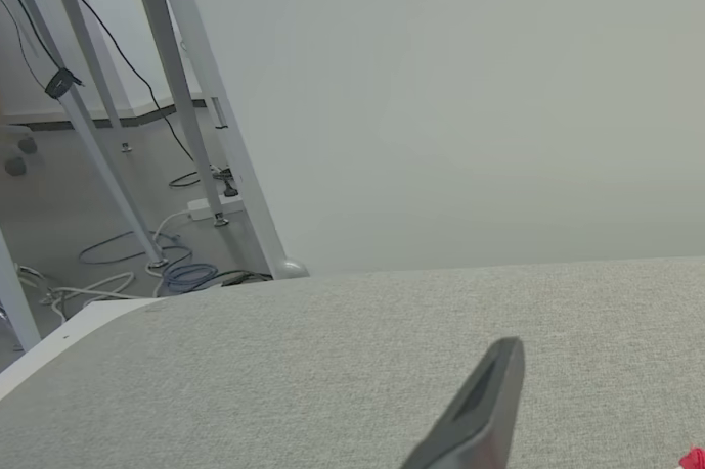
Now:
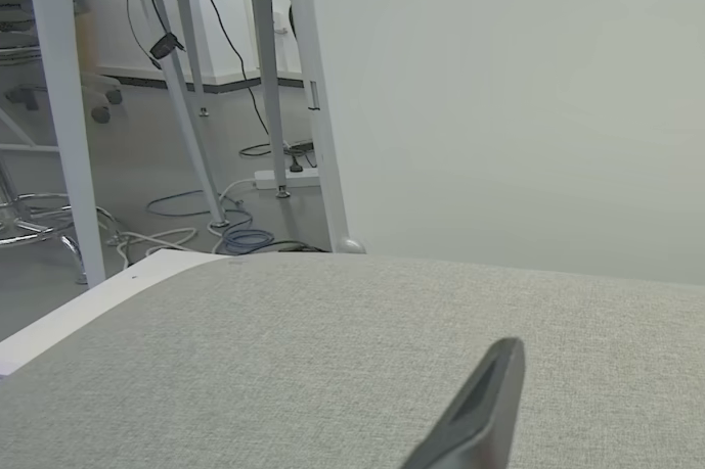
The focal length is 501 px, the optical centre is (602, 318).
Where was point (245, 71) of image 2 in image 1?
[156, 98]
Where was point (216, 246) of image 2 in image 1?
[157, 288]
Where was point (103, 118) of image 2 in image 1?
[19, 169]
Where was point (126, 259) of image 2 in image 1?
[63, 316]
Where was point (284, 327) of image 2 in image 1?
[206, 376]
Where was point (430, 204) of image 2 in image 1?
[366, 212]
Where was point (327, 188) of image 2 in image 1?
[253, 210]
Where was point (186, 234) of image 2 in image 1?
[124, 280]
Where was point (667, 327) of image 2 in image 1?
[629, 310]
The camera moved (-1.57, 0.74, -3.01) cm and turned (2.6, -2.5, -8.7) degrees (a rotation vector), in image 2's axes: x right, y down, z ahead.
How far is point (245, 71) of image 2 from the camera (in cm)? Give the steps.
Match in image 1: (156, 98)
Lens distortion: too large to triangulate
Depth by eye ≈ 242.4 cm
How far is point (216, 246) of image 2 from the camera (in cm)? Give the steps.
Match in image 1: (157, 288)
Lens distortion: too large to triangulate
Depth by eye ≈ 116.8 cm
